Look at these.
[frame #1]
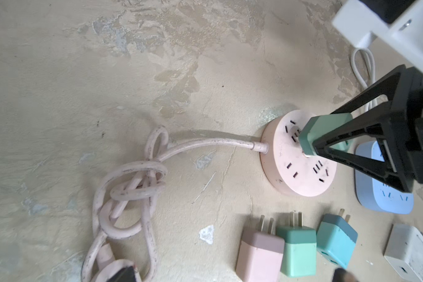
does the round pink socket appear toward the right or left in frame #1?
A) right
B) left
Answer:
A
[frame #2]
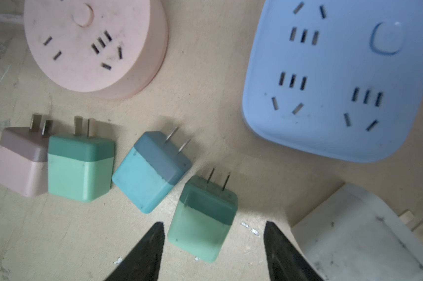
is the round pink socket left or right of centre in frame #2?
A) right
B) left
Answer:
B
